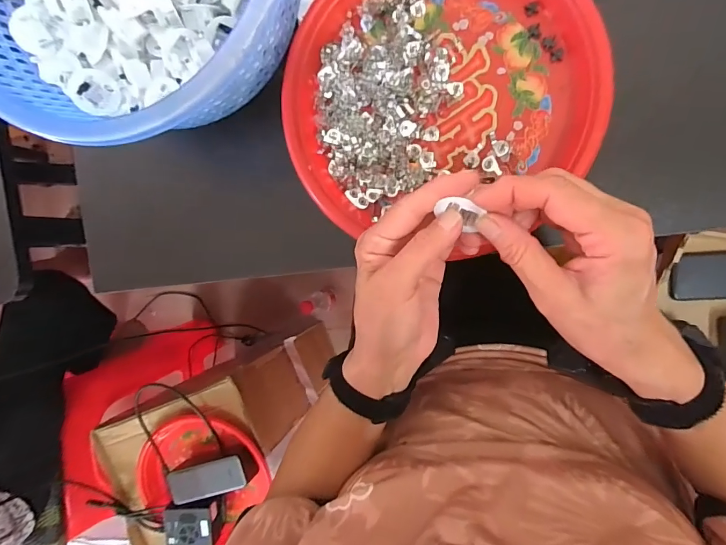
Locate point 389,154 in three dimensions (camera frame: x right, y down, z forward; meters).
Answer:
(0.023, -0.098, 0.338)

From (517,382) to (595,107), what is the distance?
0.224 m

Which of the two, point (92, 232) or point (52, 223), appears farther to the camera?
point (52, 223)

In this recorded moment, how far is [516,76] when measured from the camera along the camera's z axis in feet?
1.028

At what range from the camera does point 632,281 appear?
0.191 m

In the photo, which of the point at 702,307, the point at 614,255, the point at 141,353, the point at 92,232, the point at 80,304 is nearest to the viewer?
the point at 614,255

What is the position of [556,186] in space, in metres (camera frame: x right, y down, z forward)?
(0.098, -0.043, 0.199)

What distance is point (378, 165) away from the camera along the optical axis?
1.121 feet

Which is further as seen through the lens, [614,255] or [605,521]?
[605,521]

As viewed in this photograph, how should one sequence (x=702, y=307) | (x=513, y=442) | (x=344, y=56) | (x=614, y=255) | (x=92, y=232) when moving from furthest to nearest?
(x=702, y=307), (x=92, y=232), (x=344, y=56), (x=513, y=442), (x=614, y=255)

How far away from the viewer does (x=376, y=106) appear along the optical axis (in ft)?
1.103

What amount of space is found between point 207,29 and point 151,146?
0.611 feet

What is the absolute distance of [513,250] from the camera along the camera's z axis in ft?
0.720

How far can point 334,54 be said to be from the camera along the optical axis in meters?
0.343

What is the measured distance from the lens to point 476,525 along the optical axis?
0.818 ft

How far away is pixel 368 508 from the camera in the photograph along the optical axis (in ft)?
0.966

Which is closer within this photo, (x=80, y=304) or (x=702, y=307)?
(x=702, y=307)

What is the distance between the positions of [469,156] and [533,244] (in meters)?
0.132

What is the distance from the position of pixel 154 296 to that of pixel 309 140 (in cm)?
106.9

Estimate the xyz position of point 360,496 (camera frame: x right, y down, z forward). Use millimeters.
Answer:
(-1, 164, 301)

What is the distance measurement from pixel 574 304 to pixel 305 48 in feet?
0.926

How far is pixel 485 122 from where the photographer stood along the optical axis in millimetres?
320

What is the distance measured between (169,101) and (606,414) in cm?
40.8
